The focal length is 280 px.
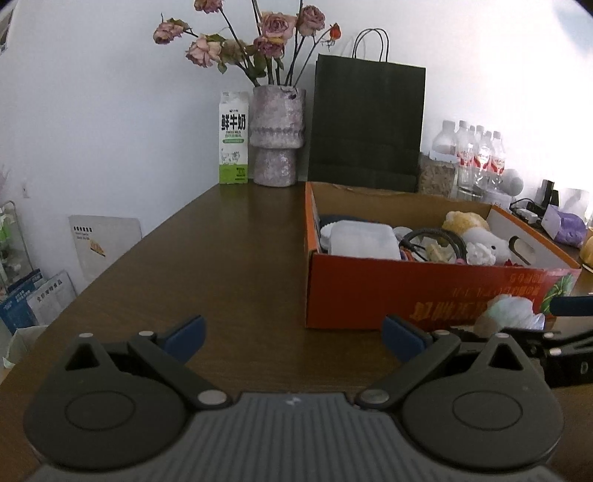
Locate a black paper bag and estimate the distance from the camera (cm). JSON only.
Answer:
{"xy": [367, 122], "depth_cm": 55.7}

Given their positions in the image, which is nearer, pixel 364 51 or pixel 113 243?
pixel 364 51

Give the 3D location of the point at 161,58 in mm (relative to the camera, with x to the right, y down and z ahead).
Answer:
(-400, -570, 616)

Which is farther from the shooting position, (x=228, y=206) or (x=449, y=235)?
(x=228, y=206)

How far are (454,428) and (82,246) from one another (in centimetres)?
129.0

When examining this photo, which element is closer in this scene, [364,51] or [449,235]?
[449,235]

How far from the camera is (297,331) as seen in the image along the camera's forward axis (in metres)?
0.225

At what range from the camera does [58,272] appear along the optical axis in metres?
1.005

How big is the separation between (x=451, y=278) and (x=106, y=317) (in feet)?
0.997

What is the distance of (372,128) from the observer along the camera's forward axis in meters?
0.560

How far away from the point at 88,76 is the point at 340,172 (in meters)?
0.944

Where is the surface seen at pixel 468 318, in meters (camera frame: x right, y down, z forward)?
(0.160, 0.064, 0.212)

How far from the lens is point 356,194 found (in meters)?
0.396

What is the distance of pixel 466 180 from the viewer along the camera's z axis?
604 mm

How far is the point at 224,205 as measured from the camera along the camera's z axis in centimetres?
51.3

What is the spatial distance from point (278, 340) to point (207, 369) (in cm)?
6.2

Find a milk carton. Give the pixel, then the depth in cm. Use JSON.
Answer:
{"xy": [234, 139], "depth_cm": 61.8}

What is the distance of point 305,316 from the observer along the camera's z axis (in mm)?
219

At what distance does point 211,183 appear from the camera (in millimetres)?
771
